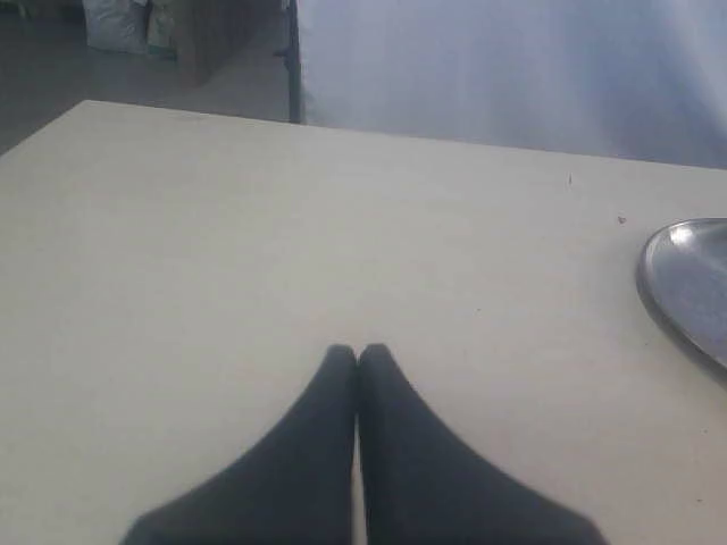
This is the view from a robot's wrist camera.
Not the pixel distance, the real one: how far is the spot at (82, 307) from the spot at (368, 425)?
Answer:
35.6 cm
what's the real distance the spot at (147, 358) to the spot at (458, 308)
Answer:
22.2 cm
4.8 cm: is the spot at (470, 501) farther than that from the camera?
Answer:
yes
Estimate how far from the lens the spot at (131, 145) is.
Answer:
61.1 cm
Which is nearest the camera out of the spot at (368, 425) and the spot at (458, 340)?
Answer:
the spot at (368, 425)
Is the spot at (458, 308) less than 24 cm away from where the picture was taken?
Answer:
no
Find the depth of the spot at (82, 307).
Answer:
38.9 cm
